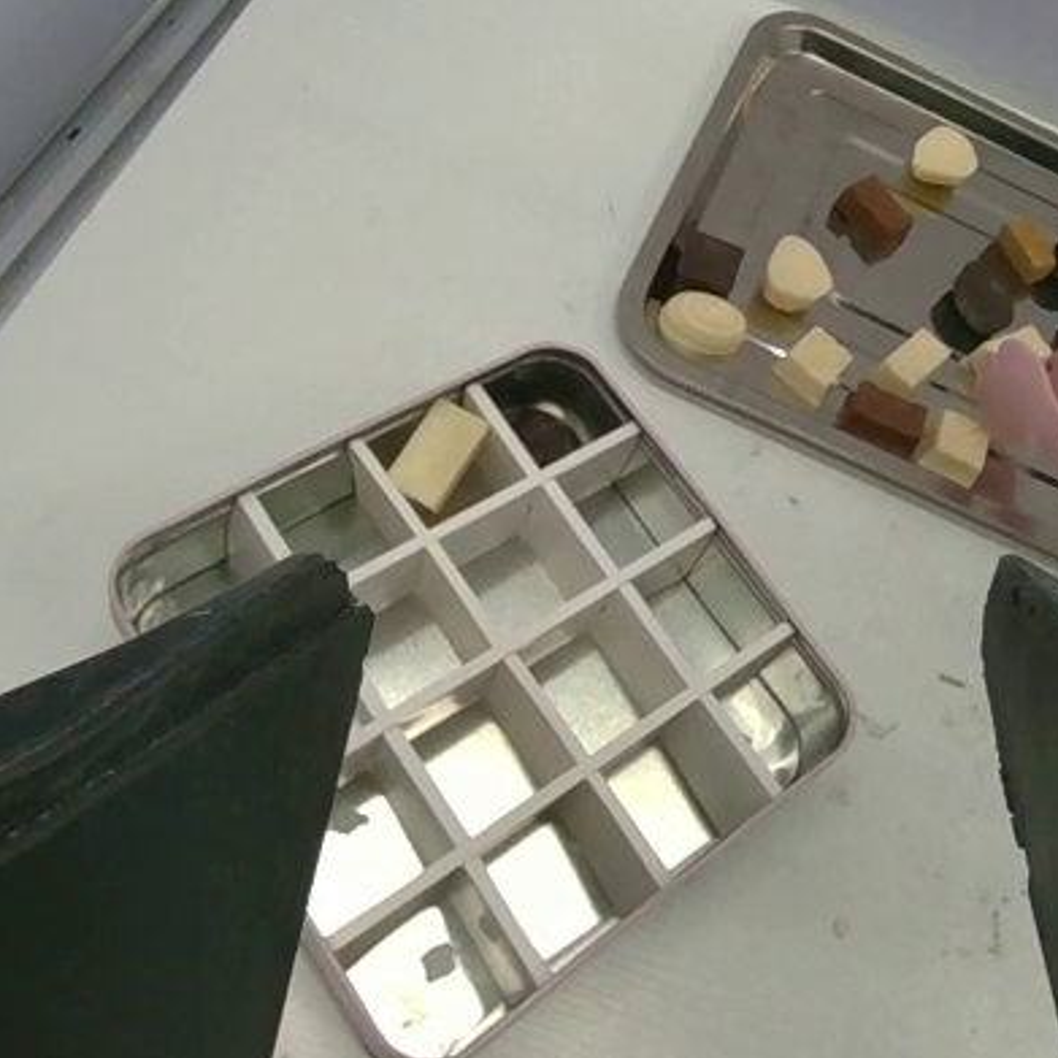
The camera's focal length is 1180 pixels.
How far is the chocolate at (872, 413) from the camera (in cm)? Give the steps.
Real span ≈ 3.8 cm
Opposite edges: (844, 399), (921, 437)
Span in pixels = sqrt((921 - 844)^2 + (437 - 399)^2) = 86 px
Depth = focal length * real span / span in pixels = 1180 * 3.8 / 86 = 52.1 cm
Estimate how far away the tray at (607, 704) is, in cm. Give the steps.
Real span ≈ 18.1 cm
Opposite edges: (347, 440), (635, 914)
Span in pixels = sqrt((635 - 347)^2 + (914 - 440)^2) = 555 px
Depth = focal length * real span / span in pixels = 1180 * 18.1 / 555 = 38.5 cm
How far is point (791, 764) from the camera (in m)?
0.41
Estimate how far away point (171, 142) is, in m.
0.49
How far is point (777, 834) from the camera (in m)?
0.42
